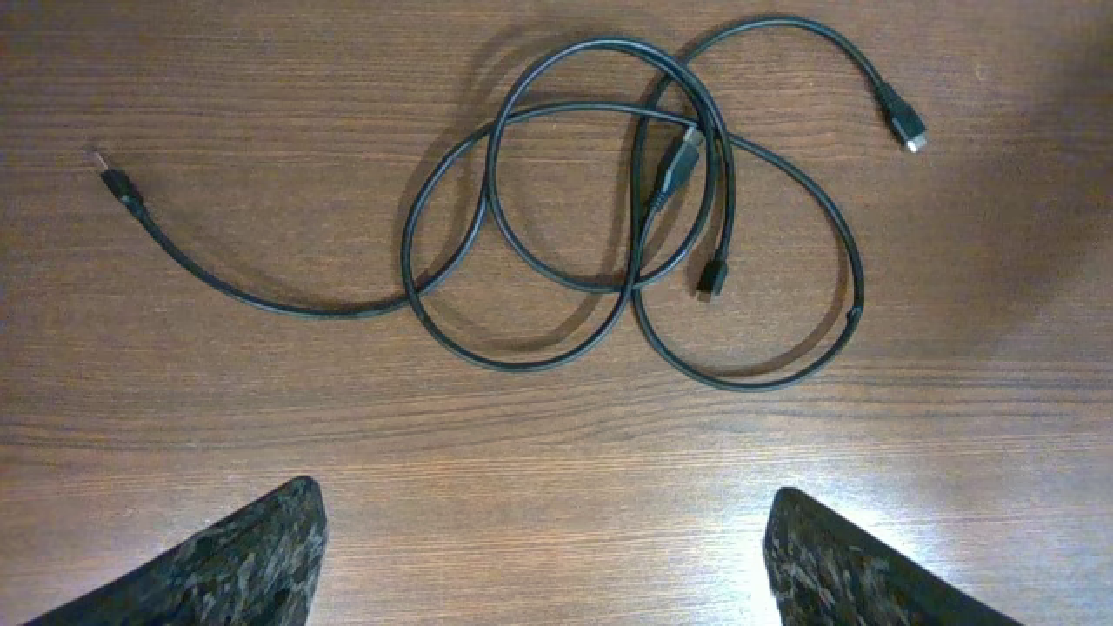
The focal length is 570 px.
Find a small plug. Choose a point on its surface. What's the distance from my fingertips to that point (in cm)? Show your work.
Where the fingertips would meet: at (552, 513), depth ≈ 9.5 cm
Small plug: at (906, 124), depth ≈ 35.1 cm
Forward = object depth - fingertip depth = 35.1 - 9.5 = 25.6 cm
Right of the fingertips ≈ 22.0 cm
Down from the fingertips ≈ -15.3 cm
Distance = √(forward² + right² + down²) = √(25.6² + 22.0² + (-15.3)²) = 37.1 cm
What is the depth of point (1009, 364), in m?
0.367
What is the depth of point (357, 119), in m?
0.331
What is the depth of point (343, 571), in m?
0.334
